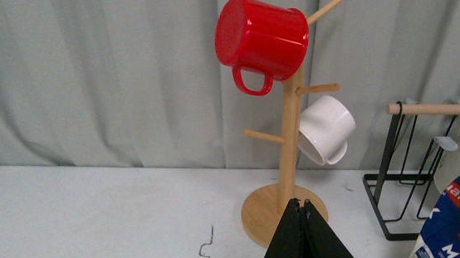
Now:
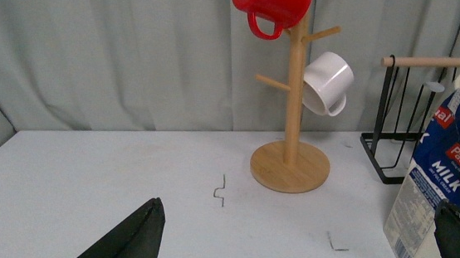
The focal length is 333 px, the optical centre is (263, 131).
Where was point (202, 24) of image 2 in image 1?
[188, 63]
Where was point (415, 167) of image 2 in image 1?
[422, 246]
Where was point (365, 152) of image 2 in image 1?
[368, 198]
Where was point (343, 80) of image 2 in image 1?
[343, 128]
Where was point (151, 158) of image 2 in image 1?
[135, 203]
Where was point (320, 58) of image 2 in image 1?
[318, 103]
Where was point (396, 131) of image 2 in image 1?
[403, 171]
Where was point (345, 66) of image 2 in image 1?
[346, 113]
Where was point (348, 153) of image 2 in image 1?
[349, 199]
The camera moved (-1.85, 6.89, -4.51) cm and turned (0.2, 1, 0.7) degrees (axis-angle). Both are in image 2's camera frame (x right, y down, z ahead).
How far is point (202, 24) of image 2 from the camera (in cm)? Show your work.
Same point in image 1: (188, 63)
Lens distortion: small
With the camera's turn undone = (188, 63) rotated by (-0.2, -1, -0.7) degrees = (181, 65)
Parallax in y = 65 - 24 = 41 px
Pixels from centre = 65 - 131 = -66 px
Depth = (focal length * move down - pixels from centre * move ahead) / parallax = (333 * 6.89 - (-66) * (-4.51)) / 41 = (2294.37 - 297.66) / 41 = 1996.71 / 41 = 48.7 cm
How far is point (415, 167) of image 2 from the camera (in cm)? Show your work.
Same point in image 1: (422, 246)
Lens distortion: small
With the camera's turn undone = (422, 246) rotated by (-0.2, -1, -0.7) degrees = (416, 244)
Parallax in y = 244 - 167 = 77 px
Pixels from centre = 244 - 131 = 113 px
Depth = (focal length * move down - pixels from centre * move ahead) / parallax = (333 * 6.89 - 113 * (-4.51)) / 77 = (2294.37 - (-509.63)) / 77 = 2804 / 77 = 36.4 cm
